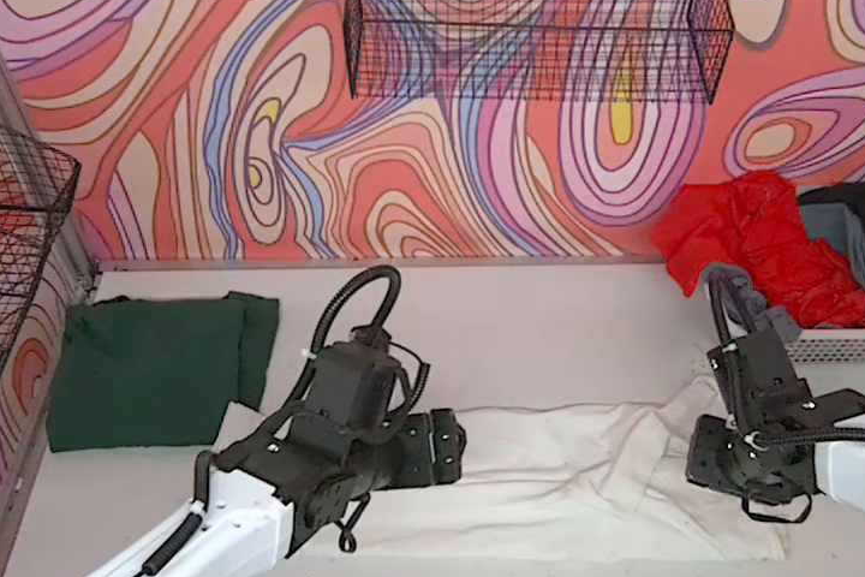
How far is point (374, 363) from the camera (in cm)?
67.1
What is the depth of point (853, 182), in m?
1.21
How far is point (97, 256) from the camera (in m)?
1.27
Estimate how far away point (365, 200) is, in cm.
120.9
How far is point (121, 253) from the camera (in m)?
1.27
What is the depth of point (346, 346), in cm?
69.5
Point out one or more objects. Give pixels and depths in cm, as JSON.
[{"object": "white plastic laundry basket", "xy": [854, 308], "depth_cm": 109.4}, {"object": "folded green t-shirt", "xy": [115, 382], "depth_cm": 108.7}, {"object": "red t-shirt", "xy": [755, 226], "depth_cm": 118.0}]
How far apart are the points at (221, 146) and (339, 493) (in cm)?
66.3
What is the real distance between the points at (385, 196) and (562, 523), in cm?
52.0
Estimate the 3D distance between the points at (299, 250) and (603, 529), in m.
0.60
